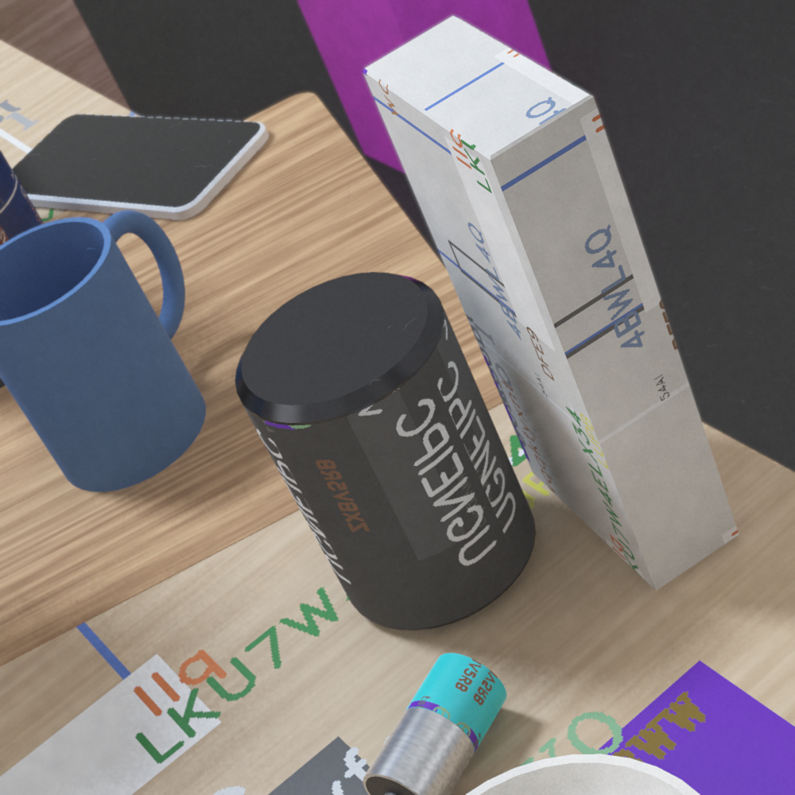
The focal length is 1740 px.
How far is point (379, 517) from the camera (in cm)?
57.6
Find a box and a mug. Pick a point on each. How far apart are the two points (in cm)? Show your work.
Box: at (556, 290), depth ≈ 51.3 cm
Mug: at (97, 350), depth ≈ 70.1 cm
Offset across the image ≈ 16.8 cm
Depth offset = 70.1 − 51.3 = 18.8 cm
Straight-line distance = √(offset across the image² + depth offset²) = √(16.8² + 18.8²) = 25.2 cm
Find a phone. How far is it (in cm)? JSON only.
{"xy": [137, 164], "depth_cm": 94.1}
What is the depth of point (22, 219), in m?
0.899
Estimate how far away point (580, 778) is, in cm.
51.4
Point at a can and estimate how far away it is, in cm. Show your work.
Location: (388, 449)
Opposite edges: (309, 288), (472, 614)
Apparent size = √((472 − 309)² + (614 − 288)²) = 364 px
Real size ≈ 12.6 cm
Depth = focal length × real size / apparent size = 1740 × 12.6 / 364 = 60.2 cm
